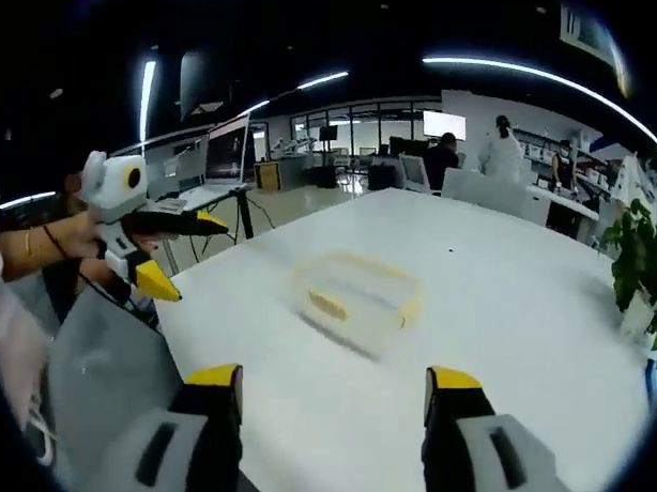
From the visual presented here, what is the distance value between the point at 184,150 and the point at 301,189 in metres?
3.344

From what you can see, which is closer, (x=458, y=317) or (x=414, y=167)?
(x=458, y=317)

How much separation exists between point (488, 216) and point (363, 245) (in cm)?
61.0

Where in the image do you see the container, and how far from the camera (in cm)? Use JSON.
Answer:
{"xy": [353, 292], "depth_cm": 39.1}

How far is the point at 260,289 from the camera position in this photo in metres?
0.417

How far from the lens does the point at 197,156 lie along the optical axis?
15.771 feet

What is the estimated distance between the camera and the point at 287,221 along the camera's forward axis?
2909mm

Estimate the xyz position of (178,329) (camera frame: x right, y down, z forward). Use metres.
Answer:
(-0.266, 0.144, 0.312)

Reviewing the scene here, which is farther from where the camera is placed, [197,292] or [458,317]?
[197,292]

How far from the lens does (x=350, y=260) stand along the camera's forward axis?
1.616 ft

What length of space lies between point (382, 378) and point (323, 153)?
5.360 metres

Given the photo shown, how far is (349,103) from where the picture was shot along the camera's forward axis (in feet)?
15.714

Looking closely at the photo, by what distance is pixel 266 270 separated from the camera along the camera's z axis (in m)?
0.480

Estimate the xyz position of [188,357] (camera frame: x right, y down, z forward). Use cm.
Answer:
(-21.3, 16.5, 26.1)

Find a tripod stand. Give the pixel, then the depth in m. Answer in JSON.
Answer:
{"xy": [245, 215], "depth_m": 0.890}

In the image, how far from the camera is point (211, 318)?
1.126ft

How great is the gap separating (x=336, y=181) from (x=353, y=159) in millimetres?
703

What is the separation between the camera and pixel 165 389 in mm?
211
